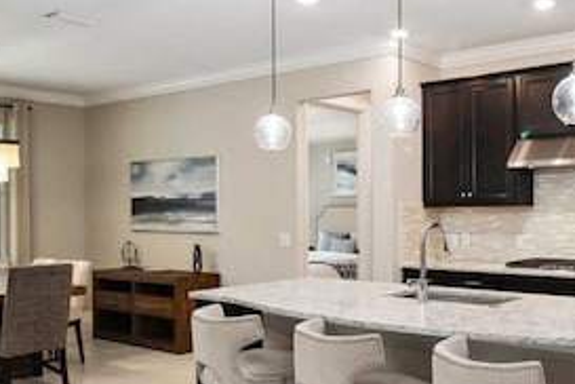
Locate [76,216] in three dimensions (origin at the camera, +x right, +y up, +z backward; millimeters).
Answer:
(-2401, -307, -8517)

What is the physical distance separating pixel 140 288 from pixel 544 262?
4.06 meters

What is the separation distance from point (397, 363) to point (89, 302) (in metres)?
5.52

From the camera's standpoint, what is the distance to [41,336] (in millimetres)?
5355

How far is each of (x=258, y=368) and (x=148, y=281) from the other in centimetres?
396

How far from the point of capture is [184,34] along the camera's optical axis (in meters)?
5.45

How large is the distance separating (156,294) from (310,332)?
14.7 ft

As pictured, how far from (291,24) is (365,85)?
865 millimetres

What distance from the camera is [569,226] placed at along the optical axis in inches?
192

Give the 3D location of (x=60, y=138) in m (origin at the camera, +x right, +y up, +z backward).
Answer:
(-2.54, 0.60, -8.42)

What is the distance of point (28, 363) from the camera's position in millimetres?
5848

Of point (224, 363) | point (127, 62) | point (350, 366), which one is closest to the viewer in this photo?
point (350, 366)

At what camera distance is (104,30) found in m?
5.41

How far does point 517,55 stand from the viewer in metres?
5.26

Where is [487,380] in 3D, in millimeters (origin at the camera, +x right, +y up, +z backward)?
(590, -559, -1868)

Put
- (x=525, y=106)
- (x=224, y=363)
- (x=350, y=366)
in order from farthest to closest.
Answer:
(x=525, y=106) > (x=224, y=363) > (x=350, y=366)

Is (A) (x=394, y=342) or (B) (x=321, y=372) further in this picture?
(A) (x=394, y=342)

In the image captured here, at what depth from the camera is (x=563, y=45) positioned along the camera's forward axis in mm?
4942

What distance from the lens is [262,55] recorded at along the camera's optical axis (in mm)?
6074

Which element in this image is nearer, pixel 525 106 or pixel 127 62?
pixel 525 106

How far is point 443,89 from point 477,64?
0.43 metres

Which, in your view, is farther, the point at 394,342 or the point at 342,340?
the point at 394,342

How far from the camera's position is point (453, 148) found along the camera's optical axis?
17.6ft
